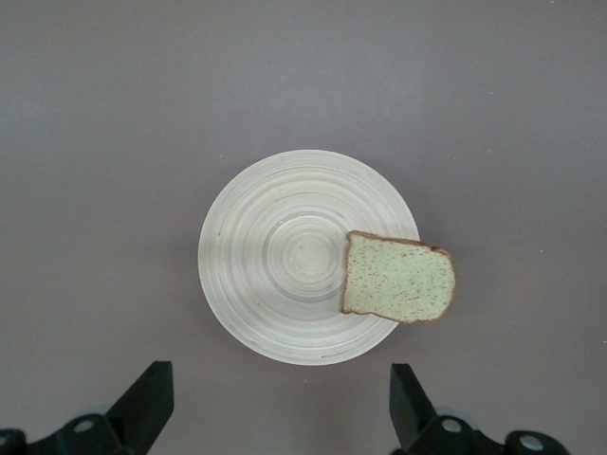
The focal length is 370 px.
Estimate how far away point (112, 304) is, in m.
0.544
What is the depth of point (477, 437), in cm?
10.0
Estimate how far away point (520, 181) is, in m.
0.506
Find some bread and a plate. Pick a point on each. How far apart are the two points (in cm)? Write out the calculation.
Bread: at (399, 279), depth ~ 48.0 cm
Plate: at (277, 225), depth ~ 50.9 cm
Difference across the image ~ 17.7 cm
Depth difference = 50.9 - 48.0 = 2.9 cm
Total distance = sqrt(difference across the image**2 + depth difference**2) = sqrt(17.7**2 + 2.9**2) = 17.9 cm
